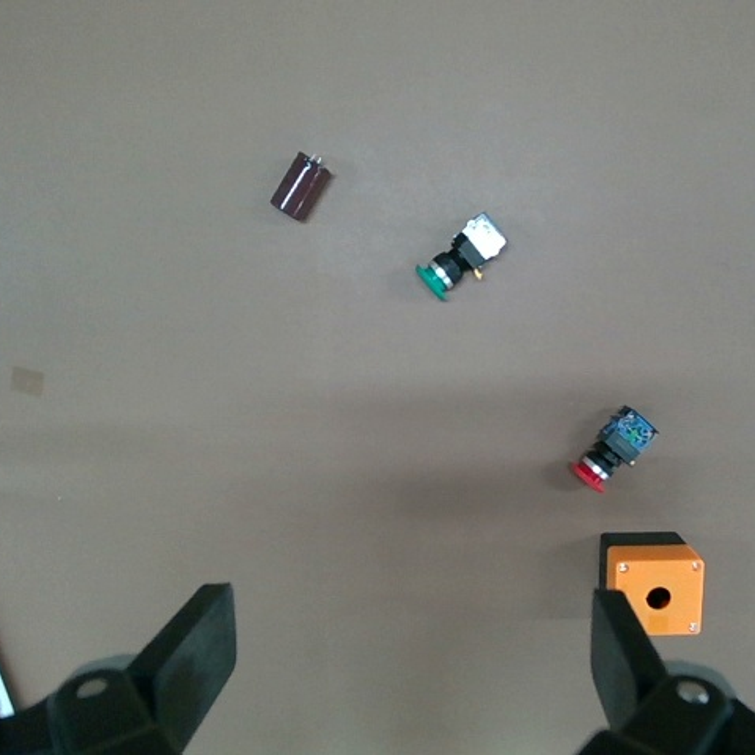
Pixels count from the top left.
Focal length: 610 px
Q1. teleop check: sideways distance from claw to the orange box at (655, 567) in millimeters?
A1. right: 185 mm

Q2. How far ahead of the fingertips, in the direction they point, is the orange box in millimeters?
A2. 347 mm

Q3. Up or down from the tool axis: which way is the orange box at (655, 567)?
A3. down

